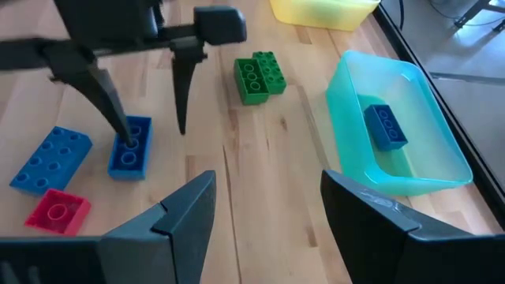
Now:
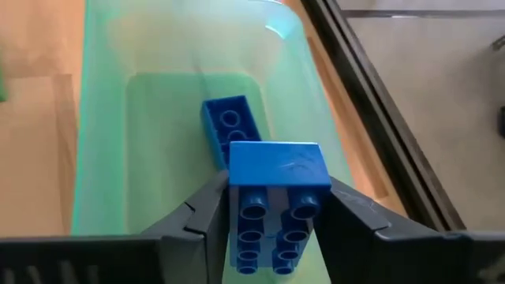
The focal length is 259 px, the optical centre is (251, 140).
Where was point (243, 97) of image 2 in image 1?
[388, 105]
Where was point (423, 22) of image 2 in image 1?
[468, 86]
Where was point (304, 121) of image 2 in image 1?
[422, 118]
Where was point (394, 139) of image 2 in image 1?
[463, 141]
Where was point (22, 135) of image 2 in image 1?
[290, 108]
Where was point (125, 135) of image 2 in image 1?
[330, 116]
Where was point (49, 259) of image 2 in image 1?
on the gripper
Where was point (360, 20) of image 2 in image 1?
hidden
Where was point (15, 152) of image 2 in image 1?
[290, 115]
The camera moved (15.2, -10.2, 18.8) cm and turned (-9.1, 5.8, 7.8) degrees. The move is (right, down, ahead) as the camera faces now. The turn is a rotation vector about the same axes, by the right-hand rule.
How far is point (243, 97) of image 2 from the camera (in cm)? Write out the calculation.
Match in image 1: (388, 105)
Lens distortion: small
Without the rotation = (388, 105) rotated by (9.1, -5.8, -7.8) degrees = (352, 48)
Shift in x = 352 − 243 = 109 px
Pixels from centre = 352 − 251 = 101 px
Depth = (focal length × move right − pixels from centre × move ahead) ÷ shift = (259 × 15.2 − 101 × 18.8) ÷ 109 = (3936.8 − 1898.8) ÷ 109 = 2038 ÷ 109 = 18.7 cm
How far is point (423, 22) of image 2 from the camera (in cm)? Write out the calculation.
Match in image 1: (468, 86)
Lens distortion: small
Without the rotation = (468, 86) rotated by (9.1, -5.8, -7.8) degrees = (425, 20)
Shift in x = 425 − 423 = 2 px, too small to triangulate
Depth by eye ≈ 201.5 cm
